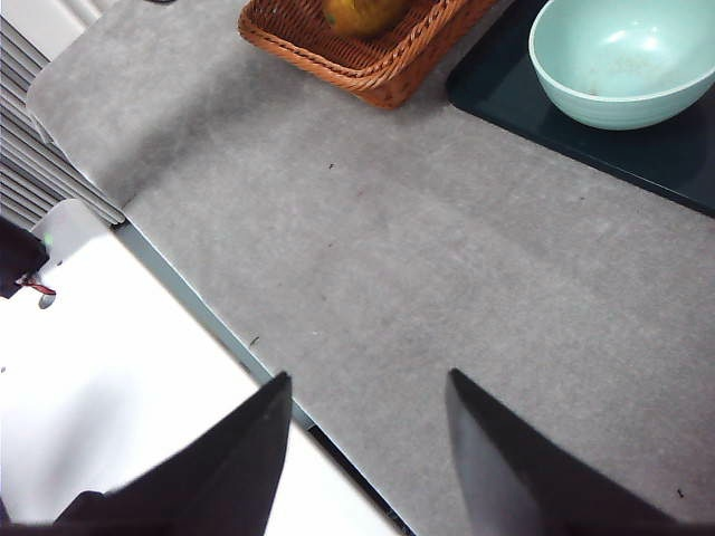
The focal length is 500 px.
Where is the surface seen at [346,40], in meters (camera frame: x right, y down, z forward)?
(-0.019, -0.212, 0.474)

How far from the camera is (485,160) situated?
0.375m

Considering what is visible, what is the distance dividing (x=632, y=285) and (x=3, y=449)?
1.587 feet

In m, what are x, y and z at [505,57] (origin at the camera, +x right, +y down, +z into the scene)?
(0.113, -0.170, 0.410)

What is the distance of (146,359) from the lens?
39.7 cm

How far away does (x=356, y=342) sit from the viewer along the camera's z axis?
1.128ft

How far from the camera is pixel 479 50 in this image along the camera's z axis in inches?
16.61

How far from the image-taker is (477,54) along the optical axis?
0.421m

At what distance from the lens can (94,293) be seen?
0.449 m

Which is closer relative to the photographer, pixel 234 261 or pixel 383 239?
pixel 383 239

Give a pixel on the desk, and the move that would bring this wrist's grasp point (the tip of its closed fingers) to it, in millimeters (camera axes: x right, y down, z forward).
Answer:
[425,257], offset (40, -36, 232)

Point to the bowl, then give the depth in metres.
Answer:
[620, 56], 0.366 metres

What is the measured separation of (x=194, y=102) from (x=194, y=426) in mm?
336

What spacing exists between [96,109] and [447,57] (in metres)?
0.407

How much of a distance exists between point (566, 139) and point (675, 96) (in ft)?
0.255

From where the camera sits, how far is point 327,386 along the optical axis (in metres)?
0.337

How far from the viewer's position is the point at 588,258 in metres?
0.317

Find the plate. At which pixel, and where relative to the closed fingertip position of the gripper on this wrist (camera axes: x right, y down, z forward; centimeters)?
(503, 95), offset (10.5, -16.3, 27.0)

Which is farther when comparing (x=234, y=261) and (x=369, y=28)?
(x=369, y=28)
